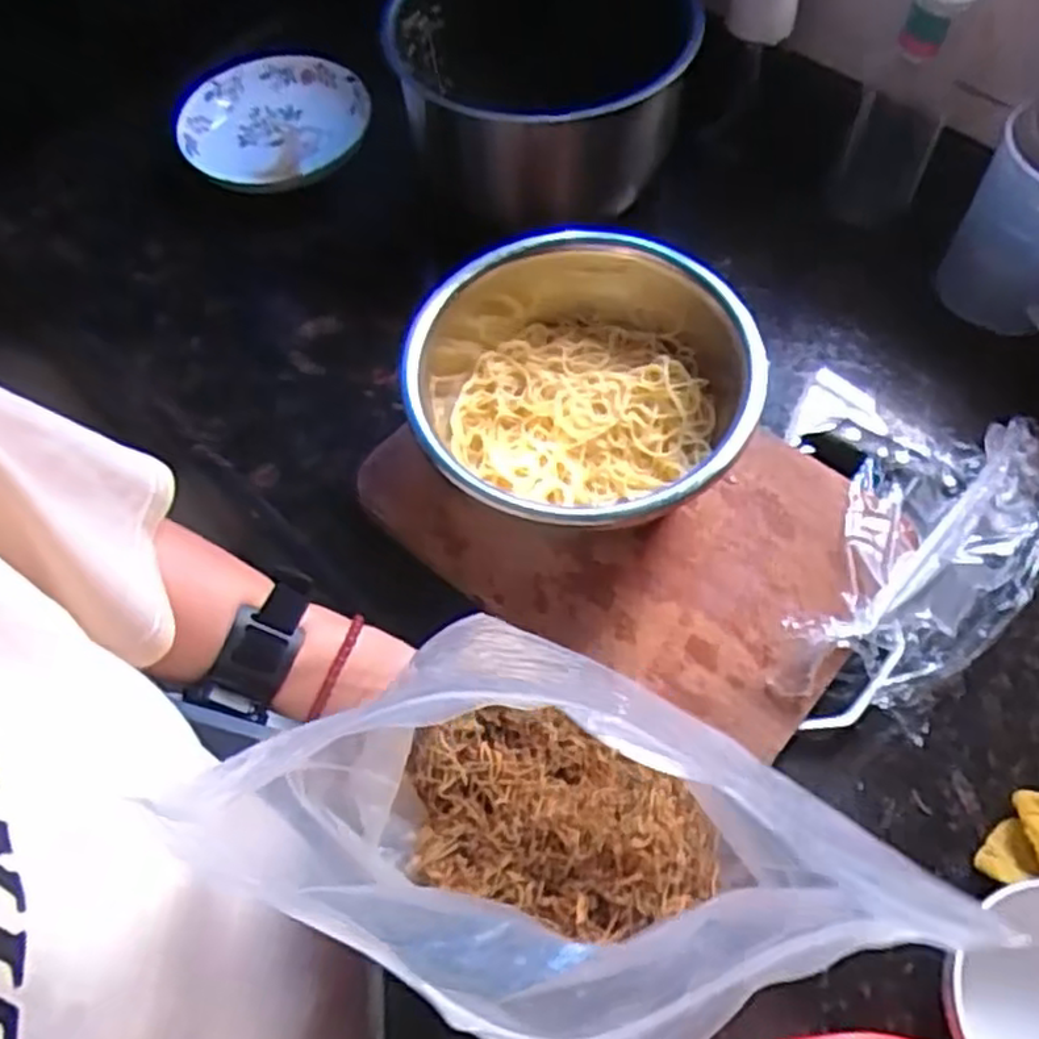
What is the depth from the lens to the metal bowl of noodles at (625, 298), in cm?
55.5
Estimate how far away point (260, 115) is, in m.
0.78
